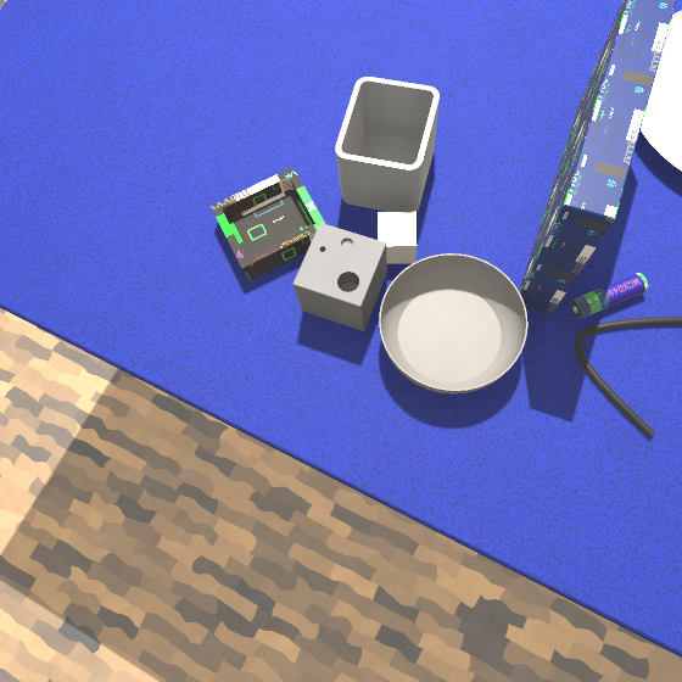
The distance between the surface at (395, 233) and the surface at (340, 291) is 8.6 cm.
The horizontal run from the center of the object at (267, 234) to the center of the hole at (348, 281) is 11.5 cm.
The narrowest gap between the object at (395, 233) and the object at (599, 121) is 9.8 cm.
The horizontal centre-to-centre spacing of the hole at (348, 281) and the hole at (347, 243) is 3.6 cm.
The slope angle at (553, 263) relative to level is 90 degrees.
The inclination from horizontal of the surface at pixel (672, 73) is 0 degrees.
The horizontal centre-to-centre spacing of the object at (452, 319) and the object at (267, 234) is 20.0 cm.
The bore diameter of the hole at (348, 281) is 1.9 cm.
